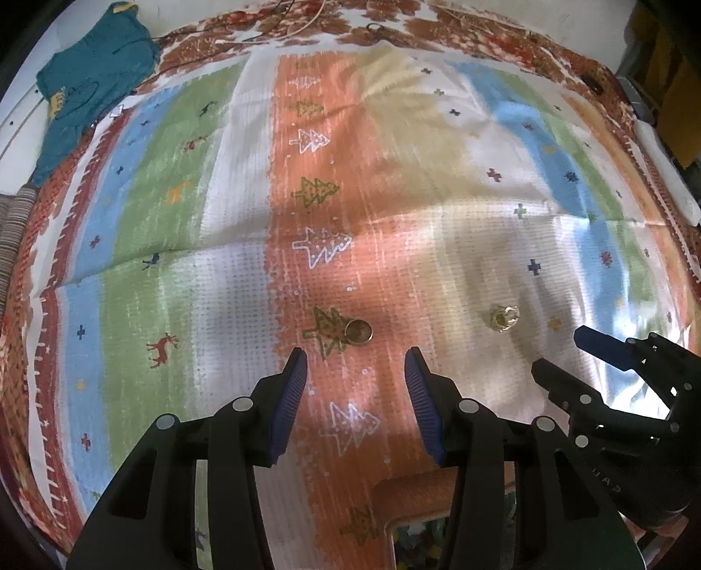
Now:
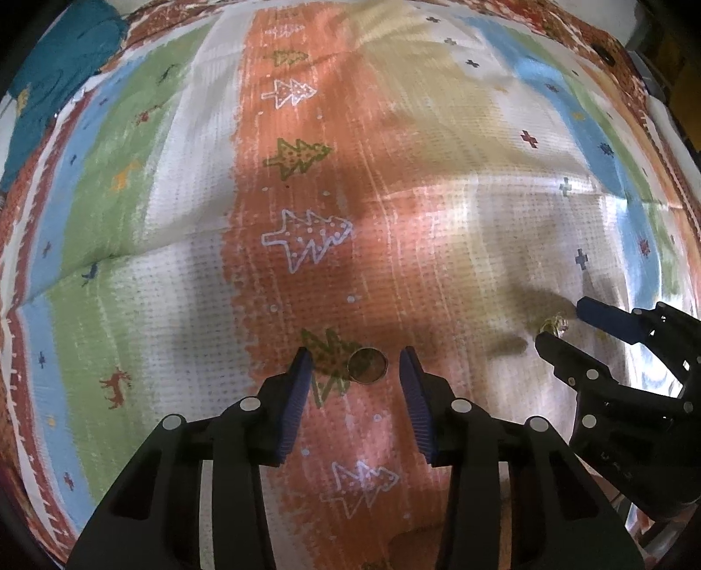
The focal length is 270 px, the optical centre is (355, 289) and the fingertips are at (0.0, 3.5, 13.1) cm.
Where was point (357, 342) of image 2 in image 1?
[352, 318]
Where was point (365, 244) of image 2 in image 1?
[360, 252]
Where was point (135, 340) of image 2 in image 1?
[187, 311]
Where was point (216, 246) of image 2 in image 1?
[261, 248]
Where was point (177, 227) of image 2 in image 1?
[227, 234]
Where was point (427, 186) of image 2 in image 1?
[404, 214]
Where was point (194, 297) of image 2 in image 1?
[240, 281]
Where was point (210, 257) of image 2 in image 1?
[256, 255]
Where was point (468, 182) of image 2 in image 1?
[434, 210]
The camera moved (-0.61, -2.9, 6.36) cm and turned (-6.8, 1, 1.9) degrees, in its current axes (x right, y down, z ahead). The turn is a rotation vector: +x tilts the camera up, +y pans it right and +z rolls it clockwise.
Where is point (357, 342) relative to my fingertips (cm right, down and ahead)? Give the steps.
Match in image 1: (352, 318)
Lens distortion: small
Corrected for the turn = (352, 318) rotated by (6.8, -1, -1.9) degrees = (348, 286)
Parallax in y = 286 - 342 = -56 px
Pixels from centre = 286 - 289 = -3 px
Depth = (focal length * move down - pixels from centre * move ahead) / parallax = (270 * (-2.9) - (-3) * 6.36) / (-56) = (-783 - (-19.08)) / (-56) = -763.92 / (-56) = 13.6 cm
Right of the camera = (x - centre x) * depth / focal length = (357 - 355) * 13.6 / 270 = 0.1 cm
Down from the camera = (y - centre y) * depth / focal length = (342 - 289) * 13.6 / 270 = 2.7 cm
From the fingertips = (right, down, depth) - fingertips = (0.1, 2.7, 13.6) - (0.0, 3.5, 13.1) = (0.1, -0.8, 0.5) cm
Is that point where the fingertips would close? maybe
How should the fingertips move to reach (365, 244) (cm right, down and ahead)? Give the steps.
Match in image 1: (360, 252)
Lens distortion: small
Corrected for the turn = (360, 252) rotated by (6.8, -1, -1.9) degrees = (354, 219)
Parallax in y = 219 - 244 = -25 px
Pixels from centre = 219 - 289 = -70 px
Depth = (focal length * move down - pixels from centre * move ahead) / parallax = (270 * (-2.9) - (-70) * 6.36) / (-25) = (-783 - (-445.2)) / (-25) = -337.8 / (-25) = 13.5 cm
Right of the camera = (x - centre x) * depth / focal length = (365 - 355) * 13.5 / 270 = 0.5 cm
Down from the camera = (y - centre y) * depth / focal length = (244 - 289) * 13.5 / 270 = -2.2 cm
From the fingertips = (right, down, depth) - fingertips = (0.5, -2.2, 13.5) - (0.0, 3.5, 13.1) = (0.5, -5.7, 0.4) cm
Is that point where the fingertips would close? no
